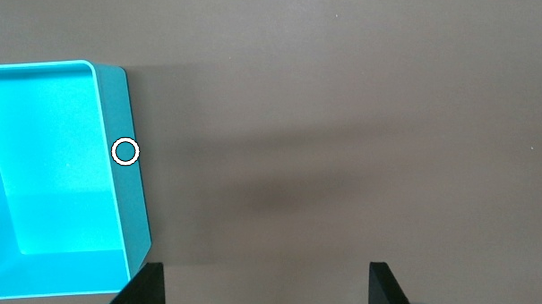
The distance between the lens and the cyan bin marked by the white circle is 0.498 metres.
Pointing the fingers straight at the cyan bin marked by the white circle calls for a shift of 0.226 metres to the left and 0.012 metres up.
